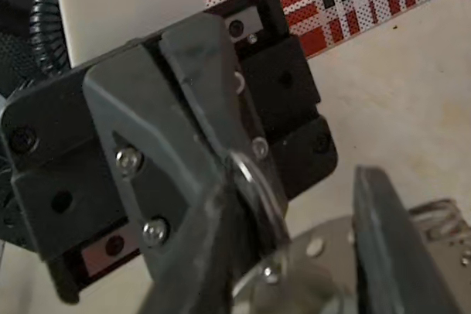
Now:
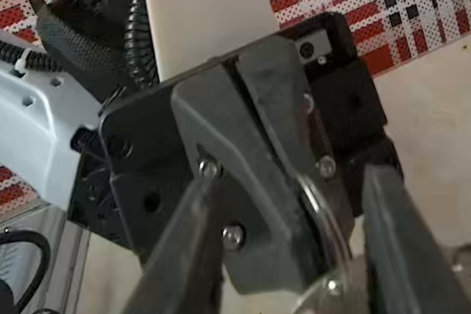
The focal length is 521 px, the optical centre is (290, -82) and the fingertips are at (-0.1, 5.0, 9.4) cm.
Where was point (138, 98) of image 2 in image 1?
[45, 86]
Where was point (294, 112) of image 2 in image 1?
[223, 90]
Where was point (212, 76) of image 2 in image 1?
[130, 57]
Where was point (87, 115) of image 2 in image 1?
out of view
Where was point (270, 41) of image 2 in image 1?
[196, 18]
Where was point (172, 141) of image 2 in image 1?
[85, 131]
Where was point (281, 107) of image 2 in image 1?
[209, 85]
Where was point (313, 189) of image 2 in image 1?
[252, 170]
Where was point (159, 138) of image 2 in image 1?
[71, 133]
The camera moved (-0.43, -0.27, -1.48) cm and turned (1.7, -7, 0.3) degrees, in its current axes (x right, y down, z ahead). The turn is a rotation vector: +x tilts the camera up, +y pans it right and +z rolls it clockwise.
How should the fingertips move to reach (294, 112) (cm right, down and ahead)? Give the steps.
Same point in image 1: (223, 90)
Lens distortion: small
Corrected for the turn = (223, 90) rotated by (-1.7, 7, -0.3) degrees = (288, 106)
Parallax in x = 288 - 294 = -6 px, too small to triangulate
Depth by eye: about 15.3 cm
Right of the camera: about 0.1 cm
Down from the camera: about 5.3 cm
From the fingertips = (right, down, depth) - fingertips = (0.1, 5.3, 15.3) - (-0.1, 5.0, 9.4) = (0.2, 0.3, 5.9) cm
Is that point where the fingertips would close? no
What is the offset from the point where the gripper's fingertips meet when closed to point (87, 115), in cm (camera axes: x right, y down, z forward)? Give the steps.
Same point in image 1: out of view, so can't triangulate
Depth by eye: about 29.8 cm
Right of the camera: about -11.6 cm
Down from the camera: about 10.6 cm
From the fingertips = (right, down, depth) - fingertips = (-11.6, 10.6, 29.8) - (-0.1, 5.0, 9.4) = (-11.5, 5.6, 20.4) cm
Is that point where the fingertips would close? no
